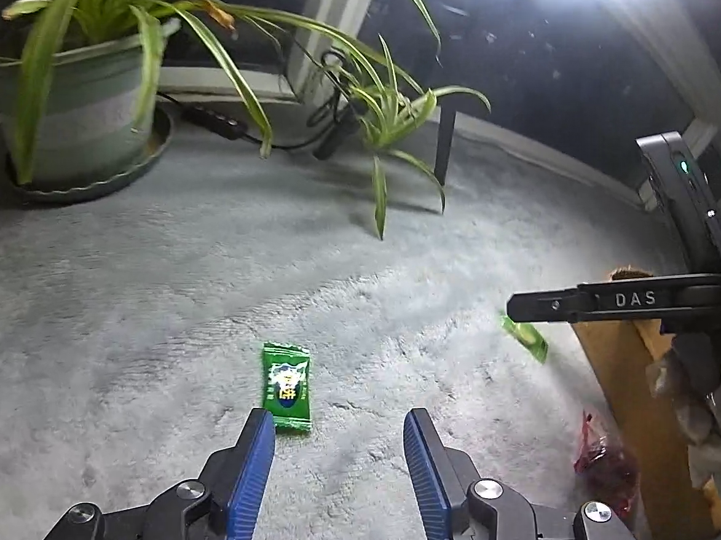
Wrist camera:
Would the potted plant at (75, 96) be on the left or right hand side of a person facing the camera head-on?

right

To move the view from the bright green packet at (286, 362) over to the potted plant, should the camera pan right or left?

left

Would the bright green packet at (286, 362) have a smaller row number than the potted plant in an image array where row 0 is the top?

no

